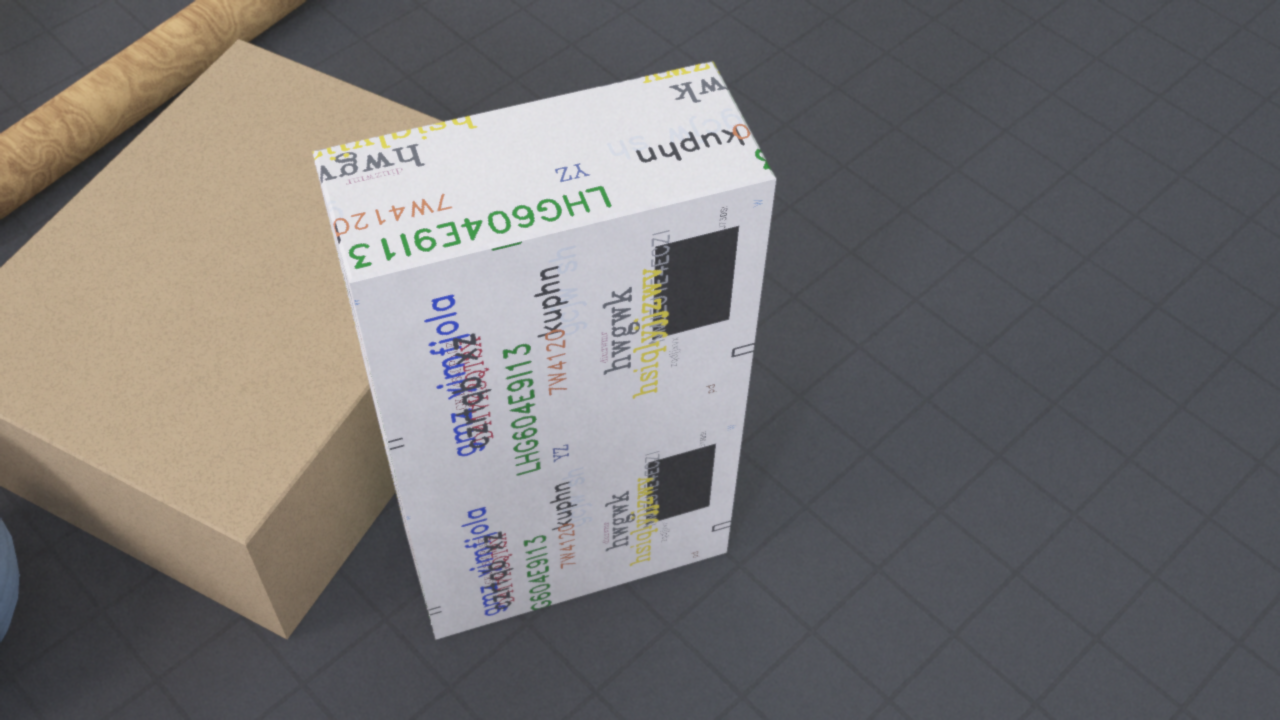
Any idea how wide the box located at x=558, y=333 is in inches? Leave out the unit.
3.8
